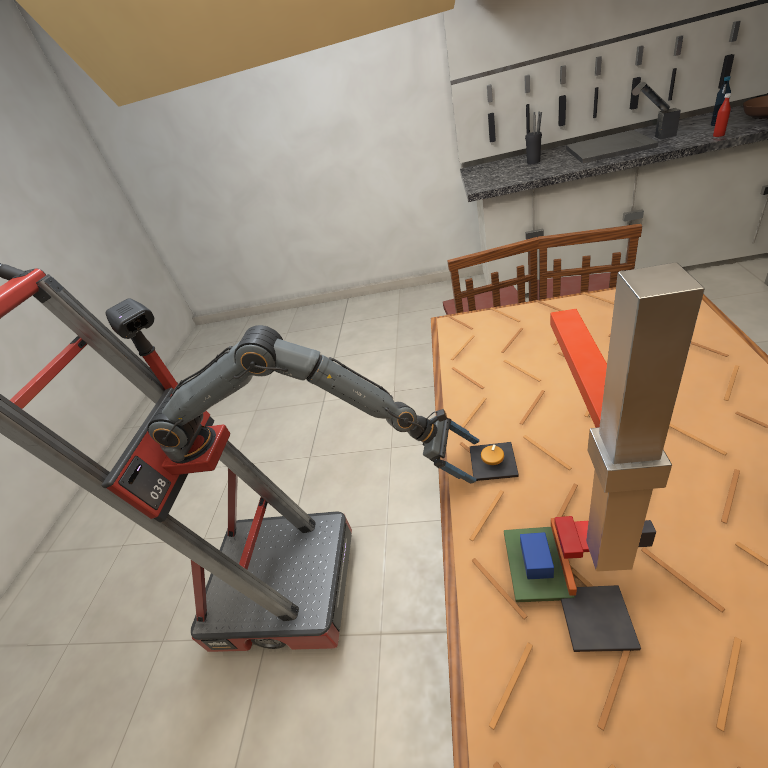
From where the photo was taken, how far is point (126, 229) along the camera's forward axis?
3.634 m

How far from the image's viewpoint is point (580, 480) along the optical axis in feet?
4.030

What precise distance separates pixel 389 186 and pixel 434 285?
91.3 centimetres

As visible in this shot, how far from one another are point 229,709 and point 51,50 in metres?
4.210

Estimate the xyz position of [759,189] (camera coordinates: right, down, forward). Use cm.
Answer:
(243.1, -125.9, 283.3)

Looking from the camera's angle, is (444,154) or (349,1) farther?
(444,154)

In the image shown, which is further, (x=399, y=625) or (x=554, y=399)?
(x=399, y=625)

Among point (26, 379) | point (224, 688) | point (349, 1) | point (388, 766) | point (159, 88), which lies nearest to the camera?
point (349, 1)

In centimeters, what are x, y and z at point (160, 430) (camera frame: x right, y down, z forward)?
(-64.0, 13.3, 125.4)

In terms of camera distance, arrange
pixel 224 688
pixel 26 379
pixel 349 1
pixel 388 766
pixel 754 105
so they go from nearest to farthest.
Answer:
pixel 349 1
pixel 388 766
pixel 224 688
pixel 26 379
pixel 754 105

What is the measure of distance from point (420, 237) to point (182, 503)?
2.742 meters

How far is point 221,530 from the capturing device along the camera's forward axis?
235.3 cm

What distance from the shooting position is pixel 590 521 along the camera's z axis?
2.493 feet

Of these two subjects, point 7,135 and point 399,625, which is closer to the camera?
point 399,625

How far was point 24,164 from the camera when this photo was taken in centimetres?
281.3

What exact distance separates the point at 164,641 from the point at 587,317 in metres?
2.307

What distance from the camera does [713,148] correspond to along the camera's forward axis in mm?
2630

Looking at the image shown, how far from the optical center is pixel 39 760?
1695mm

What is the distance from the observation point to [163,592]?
2.141m

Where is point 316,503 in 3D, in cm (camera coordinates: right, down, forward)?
(-36.2, 64.2, 234.9)

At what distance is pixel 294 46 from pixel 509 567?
3.611 feet

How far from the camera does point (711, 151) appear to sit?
2.710 m

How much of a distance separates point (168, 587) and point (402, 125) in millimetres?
3330
